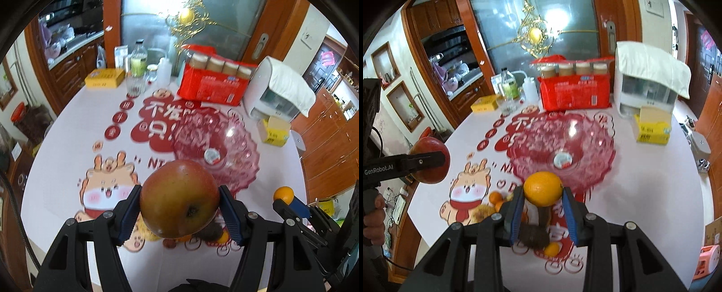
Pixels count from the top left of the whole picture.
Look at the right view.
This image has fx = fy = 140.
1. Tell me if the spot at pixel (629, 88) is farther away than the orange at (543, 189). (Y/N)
Y
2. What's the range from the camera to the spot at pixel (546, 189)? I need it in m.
Roughly 0.109 m
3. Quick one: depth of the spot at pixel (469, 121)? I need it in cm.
Roughly 67.9 cm
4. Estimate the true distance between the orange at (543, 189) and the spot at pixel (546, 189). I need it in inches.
Roughly 0.1 in
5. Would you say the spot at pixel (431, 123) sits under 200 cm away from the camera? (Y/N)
Y
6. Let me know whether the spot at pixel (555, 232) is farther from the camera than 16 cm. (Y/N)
Y
